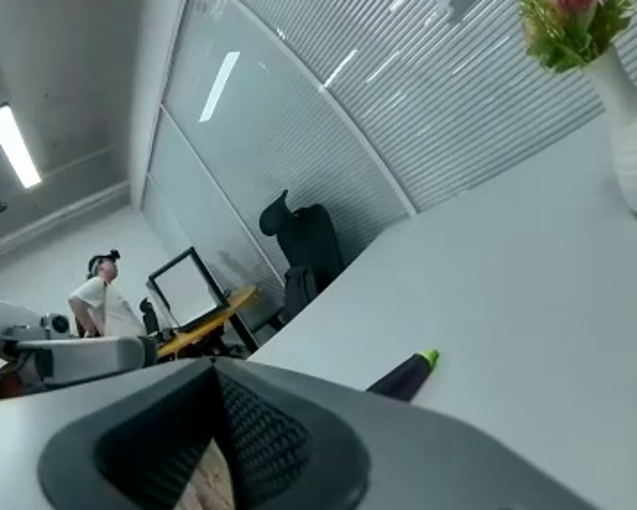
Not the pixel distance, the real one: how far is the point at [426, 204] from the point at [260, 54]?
Best guess: 41.7 in.
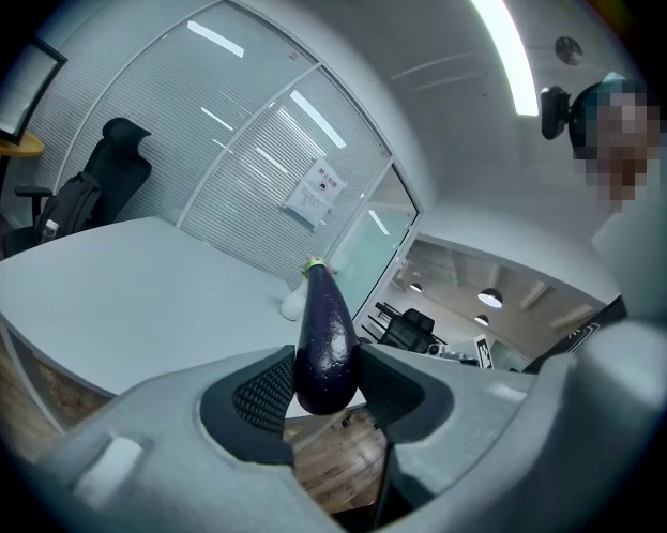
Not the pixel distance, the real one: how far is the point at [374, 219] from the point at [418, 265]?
Best guess: 179.6 in.
